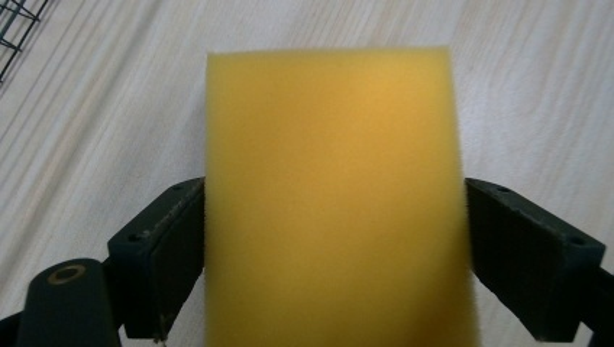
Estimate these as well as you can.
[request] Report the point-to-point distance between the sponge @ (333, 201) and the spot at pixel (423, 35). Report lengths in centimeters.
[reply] 8.4
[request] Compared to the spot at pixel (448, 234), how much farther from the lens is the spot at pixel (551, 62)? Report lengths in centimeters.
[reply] 4.3
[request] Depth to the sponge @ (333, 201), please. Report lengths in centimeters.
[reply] 7.8
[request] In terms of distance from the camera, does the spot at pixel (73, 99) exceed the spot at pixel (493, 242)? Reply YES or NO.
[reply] YES
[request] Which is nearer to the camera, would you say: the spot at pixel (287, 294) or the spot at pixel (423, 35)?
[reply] spot at pixel (287, 294)
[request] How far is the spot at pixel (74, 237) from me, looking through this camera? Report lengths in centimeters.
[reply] 11.1
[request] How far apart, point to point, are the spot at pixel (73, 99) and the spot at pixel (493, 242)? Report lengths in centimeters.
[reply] 14.7
